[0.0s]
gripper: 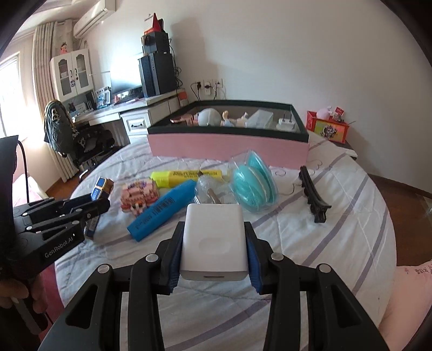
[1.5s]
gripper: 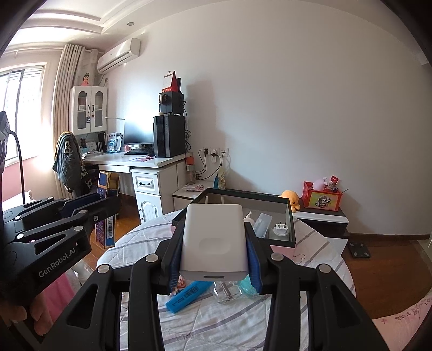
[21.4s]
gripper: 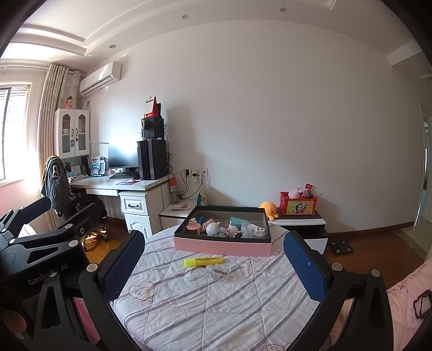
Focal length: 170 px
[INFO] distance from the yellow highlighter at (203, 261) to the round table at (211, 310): 15.5 cm
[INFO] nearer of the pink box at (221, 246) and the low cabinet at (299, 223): the pink box
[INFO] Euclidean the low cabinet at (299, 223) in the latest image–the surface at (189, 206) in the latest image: 99.6 cm
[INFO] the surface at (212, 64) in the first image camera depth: 113.9 cm
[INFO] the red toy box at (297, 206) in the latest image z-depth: 133.4 cm
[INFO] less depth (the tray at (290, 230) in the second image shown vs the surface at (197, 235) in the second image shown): the surface at (197, 235) in the second image shown
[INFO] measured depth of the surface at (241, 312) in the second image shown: 20.2 cm
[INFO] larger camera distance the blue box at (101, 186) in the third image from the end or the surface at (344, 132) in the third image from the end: the surface at (344, 132) in the third image from the end
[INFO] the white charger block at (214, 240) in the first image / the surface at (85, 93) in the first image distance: 268.1 cm
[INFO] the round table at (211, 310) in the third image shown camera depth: 25.4 cm
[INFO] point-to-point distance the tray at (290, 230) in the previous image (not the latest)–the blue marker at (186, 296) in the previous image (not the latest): 26.4 cm
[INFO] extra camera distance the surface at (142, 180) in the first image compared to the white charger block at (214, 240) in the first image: 11.3 cm
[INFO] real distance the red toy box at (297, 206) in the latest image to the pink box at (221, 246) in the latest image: 114.9 cm
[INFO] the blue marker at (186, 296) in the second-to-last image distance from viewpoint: 22.3 cm
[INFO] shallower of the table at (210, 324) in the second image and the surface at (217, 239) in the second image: the surface at (217, 239) in the second image
